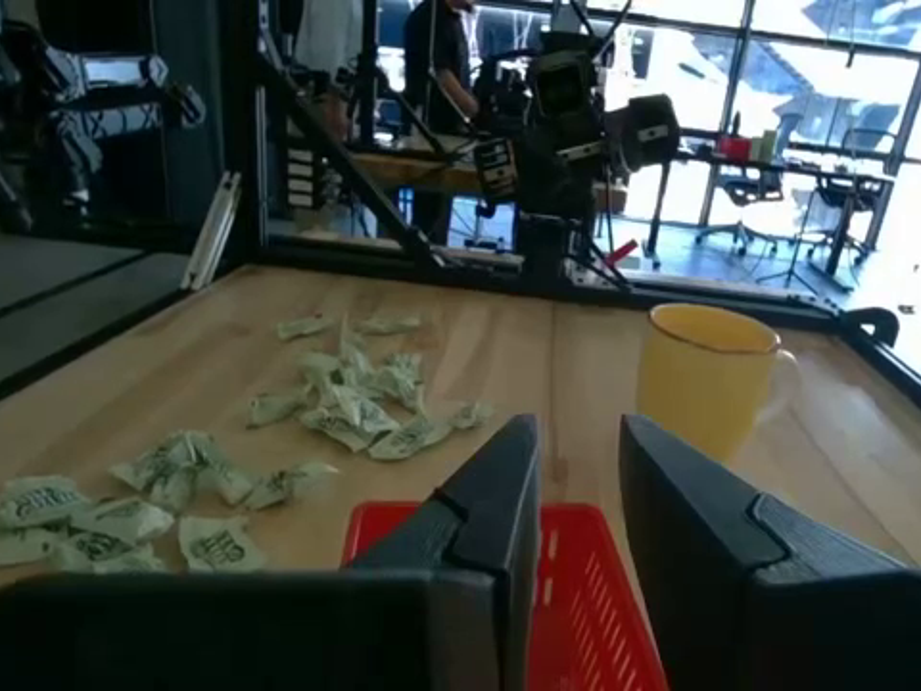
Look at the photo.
the red basket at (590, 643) distance along gripper axis:
10.7 cm
gripper line to the red basket, vertical (wrist cam):
down 15.6 cm
